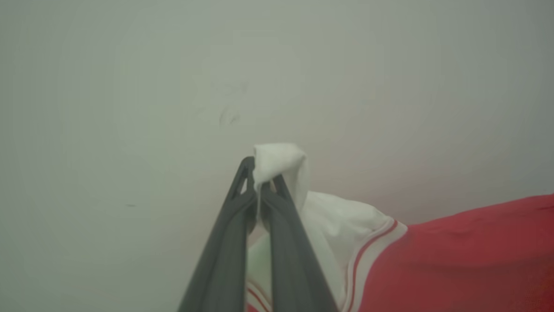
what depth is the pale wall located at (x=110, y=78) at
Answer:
Approximately 22.2 cm.
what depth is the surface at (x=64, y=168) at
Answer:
Approximately 24.4 cm.
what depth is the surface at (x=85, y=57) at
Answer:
Approximately 21.7 cm.
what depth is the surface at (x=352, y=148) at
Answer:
Approximately 28.1 cm.
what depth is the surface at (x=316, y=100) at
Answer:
Approximately 25.6 cm.
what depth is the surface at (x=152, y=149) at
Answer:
Approximately 25.0 cm.
